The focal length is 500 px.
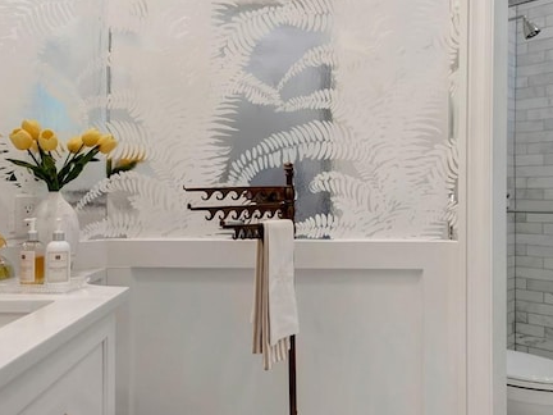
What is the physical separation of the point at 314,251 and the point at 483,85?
0.69m

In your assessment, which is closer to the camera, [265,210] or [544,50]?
[265,210]

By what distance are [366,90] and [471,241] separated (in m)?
0.54

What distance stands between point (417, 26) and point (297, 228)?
28.0 inches

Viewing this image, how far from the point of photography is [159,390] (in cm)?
155

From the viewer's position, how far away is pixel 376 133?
151 centimetres

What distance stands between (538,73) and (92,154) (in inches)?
99.3

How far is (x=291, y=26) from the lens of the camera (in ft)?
4.94

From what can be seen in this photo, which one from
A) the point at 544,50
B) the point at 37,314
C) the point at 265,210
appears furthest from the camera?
the point at 544,50

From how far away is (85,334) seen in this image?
36.6 inches

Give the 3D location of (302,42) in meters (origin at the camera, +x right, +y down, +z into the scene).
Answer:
(0.08, -0.50, 1.51)

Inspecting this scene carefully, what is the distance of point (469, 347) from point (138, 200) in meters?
1.08

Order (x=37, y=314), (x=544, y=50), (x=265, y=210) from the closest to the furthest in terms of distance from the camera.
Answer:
(x=37, y=314) < (x=265, y=210) < (x=544, y=50)

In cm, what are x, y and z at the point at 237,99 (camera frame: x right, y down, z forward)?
(-12, -33, 152)

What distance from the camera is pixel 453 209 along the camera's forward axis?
1499mm

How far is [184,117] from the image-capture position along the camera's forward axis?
5.01 feet

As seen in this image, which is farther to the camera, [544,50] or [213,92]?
[544,50]

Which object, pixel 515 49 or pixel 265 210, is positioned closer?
pixel 265 210

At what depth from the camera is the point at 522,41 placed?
2.84 m

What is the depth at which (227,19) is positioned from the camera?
151 centimetres

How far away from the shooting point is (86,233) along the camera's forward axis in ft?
4.92

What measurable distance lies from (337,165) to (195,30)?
607mm

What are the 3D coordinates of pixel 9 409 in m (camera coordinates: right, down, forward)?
(-0.35, 0.27, 0.66)
